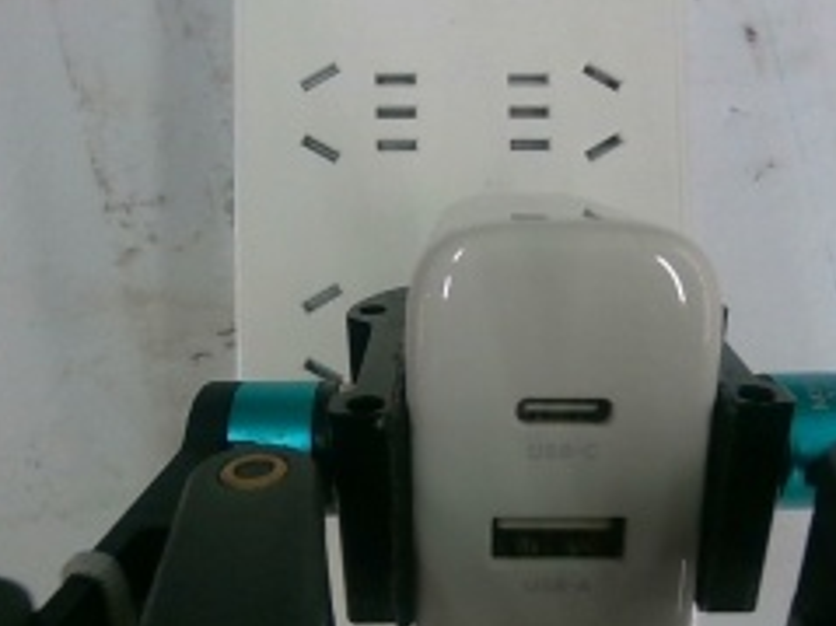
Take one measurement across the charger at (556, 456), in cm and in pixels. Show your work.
Physical span: about 3.5 cm
Opposite edges: (414, 456), (704, 456)
Span in pixels = 704 - 414 = 290 px
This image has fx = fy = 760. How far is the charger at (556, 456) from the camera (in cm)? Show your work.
Depth = focal length * physical span / span in pixels = 760 * 3.5 / 290 = 9.2 cm
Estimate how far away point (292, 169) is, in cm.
14.2
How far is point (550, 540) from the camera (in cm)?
9.4
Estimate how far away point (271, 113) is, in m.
0.143
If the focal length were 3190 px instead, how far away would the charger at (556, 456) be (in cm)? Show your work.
Depth = focal length * physical span / span in pixels = 3190 * 3.5 / 290 = 38.5 cm
